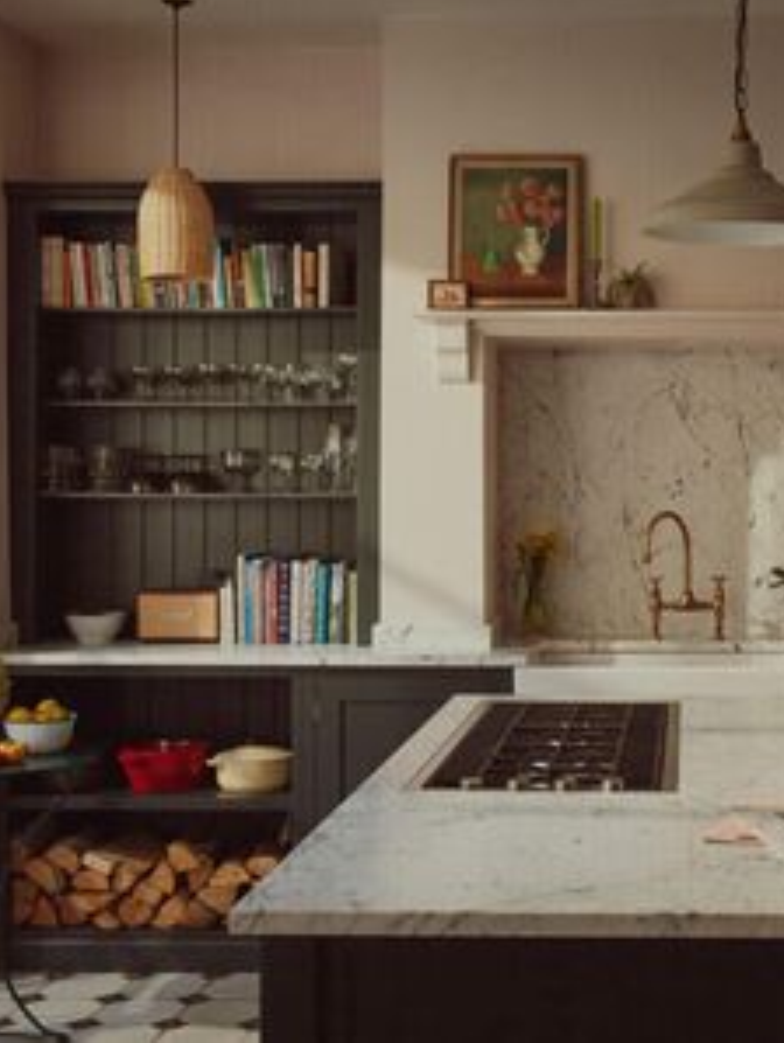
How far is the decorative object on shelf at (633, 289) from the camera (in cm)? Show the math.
Endpoints: (604, 292), (656, 292)
Actual size ≈ 16.3 cm
Size in the image = 656 - 604 = 52 px
Focal length ≈ 1890 px
Distance from the camera = focal length * actual size / size in the image = 1890 * 16.3 / 52 = 592.4 cm
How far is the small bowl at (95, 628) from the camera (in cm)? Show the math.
Endpoints: (65, 622), (126, 617)
Actual size ≈ 19.7 cm
Size in the image = sqrt((126 - 65)^2 + (622 - 617)^2) = 61 px
Distance from the camera = focal length * actual size / size in the image = 1890 * 19.7 / 61 = 610.4 cm
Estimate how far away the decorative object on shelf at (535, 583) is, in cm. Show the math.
Endpoints: (537, 529), (537, 635)
Actual size ≈ 35.3 cm
Size in the image = 635 - 529 = 106 px
Distance from the camera = focal length * actual size / size in the image = 1890 * 35.3 / 106 = 629.4 cm
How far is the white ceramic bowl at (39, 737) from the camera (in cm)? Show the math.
Endpoints: (5, 736), (74, 730)
Actual size ≈ 19.4 cm
Size in the image = sqrt((74 - 5)^2 + (736 - 730)^2) = 69 px
Distance from the camera = focal length * actual size / size in the image = 1890 * 19.4 / 69 = 531.4 cm
